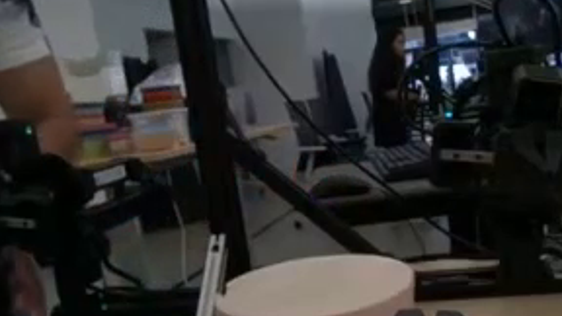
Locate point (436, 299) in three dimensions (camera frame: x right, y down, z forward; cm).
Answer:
(18.9, 17.2, 74.2)

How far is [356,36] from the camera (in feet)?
15.891

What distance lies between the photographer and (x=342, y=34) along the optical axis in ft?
15.861

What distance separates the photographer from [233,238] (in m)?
0.770

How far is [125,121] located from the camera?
2491 mm

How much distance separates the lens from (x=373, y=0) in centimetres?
484.3

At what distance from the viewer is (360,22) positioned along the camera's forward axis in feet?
15.888

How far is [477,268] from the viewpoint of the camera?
773 millimetres

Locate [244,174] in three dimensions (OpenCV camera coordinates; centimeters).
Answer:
(-4.3, 2.2, 80.7)

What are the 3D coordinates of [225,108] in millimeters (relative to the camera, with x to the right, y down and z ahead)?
(-64, -58, 781)

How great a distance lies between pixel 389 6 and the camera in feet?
15.827

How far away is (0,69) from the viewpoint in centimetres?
89.0
